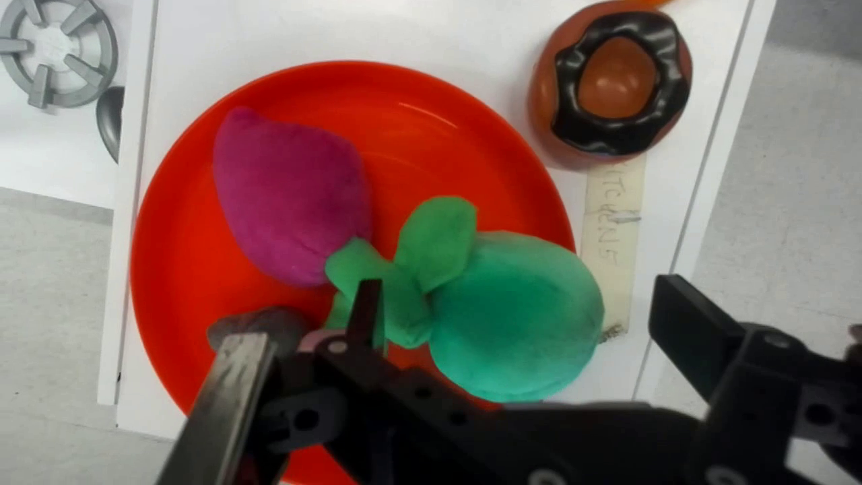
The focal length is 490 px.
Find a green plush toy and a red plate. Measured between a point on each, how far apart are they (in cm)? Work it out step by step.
Green plush toy: pixel (492, 295), depth ~ 16.7 cm
Red plate: pixel (441, 149), depth ~ 21.5 cm
Gap in the image plane ~ 6.1 cm
Depth gap = 21.5 - 16.7 = 4.8 cm
Distance = sqrt(gap in the image plane**2 + depth gap**2) = sqrt(6.1**2 + 4.8**2) = 7.8 cm
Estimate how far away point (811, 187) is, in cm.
108.5
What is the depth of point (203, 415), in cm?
9.2
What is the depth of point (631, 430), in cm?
8.9
